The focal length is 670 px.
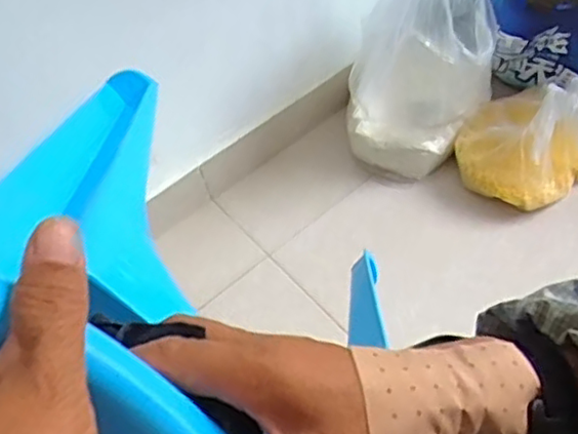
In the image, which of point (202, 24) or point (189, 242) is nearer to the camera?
point (202, 24)

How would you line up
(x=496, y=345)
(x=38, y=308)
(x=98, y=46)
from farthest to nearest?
(x=98, y=46)
(x=496, y=345)
(x=38, y=308)

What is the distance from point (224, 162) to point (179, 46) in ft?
0.707

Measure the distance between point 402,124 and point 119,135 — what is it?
0.602 meters

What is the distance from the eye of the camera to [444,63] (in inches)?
41.55

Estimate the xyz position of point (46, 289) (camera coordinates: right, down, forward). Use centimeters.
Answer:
(-7.8, 2.3, 22.7)

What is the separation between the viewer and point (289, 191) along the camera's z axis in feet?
4.066

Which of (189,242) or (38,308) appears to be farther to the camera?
(189,242)

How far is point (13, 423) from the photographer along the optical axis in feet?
0.665

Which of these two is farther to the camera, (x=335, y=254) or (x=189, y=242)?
(x=189, y=242)

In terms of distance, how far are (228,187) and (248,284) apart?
0.196m

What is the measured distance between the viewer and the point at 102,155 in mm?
665

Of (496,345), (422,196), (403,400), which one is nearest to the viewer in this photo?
(403,400)

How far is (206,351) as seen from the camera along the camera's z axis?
0.902 feet

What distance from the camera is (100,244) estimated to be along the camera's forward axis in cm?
57.4

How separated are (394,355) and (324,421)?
0.141ft

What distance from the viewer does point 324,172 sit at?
124.7cm

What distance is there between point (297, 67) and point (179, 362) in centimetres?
100.7

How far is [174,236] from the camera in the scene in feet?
4.161

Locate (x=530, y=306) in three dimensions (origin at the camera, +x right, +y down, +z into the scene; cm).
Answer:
(11.4, 4.2, 31.3)

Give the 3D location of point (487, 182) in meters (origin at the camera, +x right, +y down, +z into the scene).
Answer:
(0.345, -0.060, 1.141)

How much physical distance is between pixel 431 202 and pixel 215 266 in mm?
412

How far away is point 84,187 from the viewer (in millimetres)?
627
